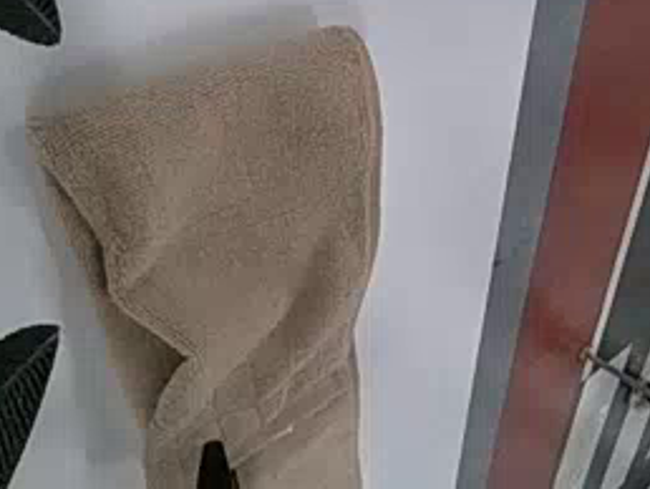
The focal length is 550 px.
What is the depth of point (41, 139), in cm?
23.5
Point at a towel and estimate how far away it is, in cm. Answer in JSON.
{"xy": [212, 170], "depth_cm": 27.7}
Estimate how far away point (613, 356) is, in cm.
338.6
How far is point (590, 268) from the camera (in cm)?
270.6
